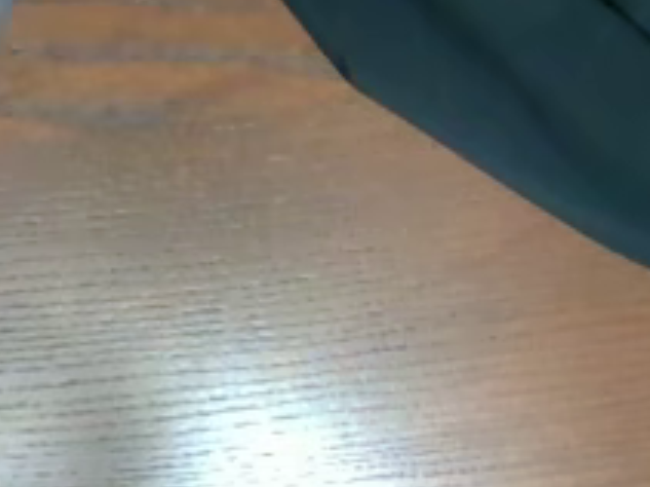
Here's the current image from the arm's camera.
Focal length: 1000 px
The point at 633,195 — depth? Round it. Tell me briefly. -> In this image, the depth of the point at 633,195 is roughly 31 cm.
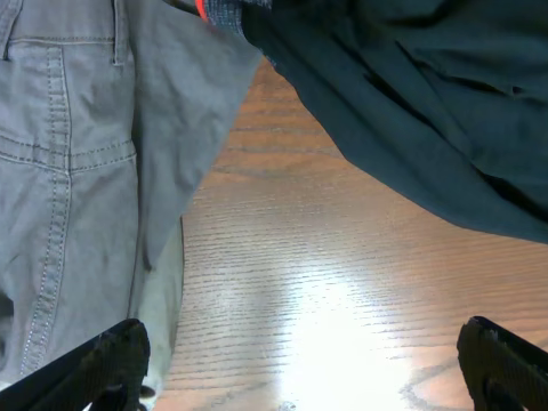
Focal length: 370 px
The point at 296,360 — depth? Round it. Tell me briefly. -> In this image, the depth of the point at 296,360 is roughly 33 cm.
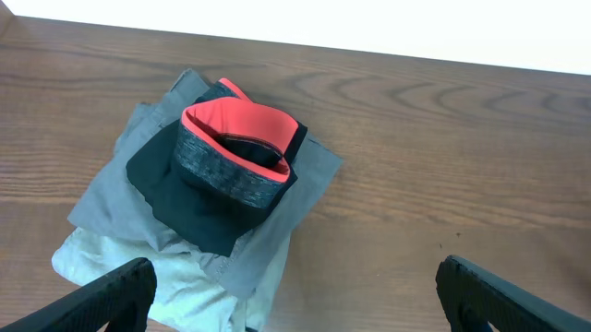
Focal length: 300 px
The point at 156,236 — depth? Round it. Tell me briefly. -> In this image, the depth of the point at 156,236 is roughly 35 cm.
